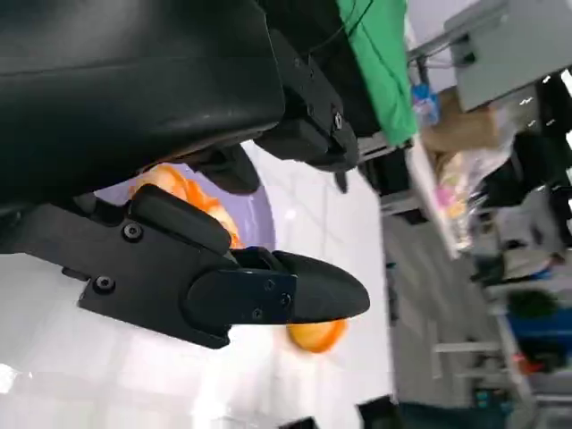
Say which is more distant from the camera: point (413, 331) or the plate located at (257, 213).
point (413, 331)
Tell me which of point (304, 172) and point (56, 416) sits nearer to the lens.
point (56, 416)
What's the distance from my viewpoint to point (44, 361)? [inches] Number only.
8.0
Is point (443, 326) or point (468, 132) the nearer one?
point (468, 132)
Say the depth of point (332, 341). [inches] Number only.
16.5
I'd like to know the distance between point (44, 361) and the plate located at (257, 213). [inches] Number only.
9.2
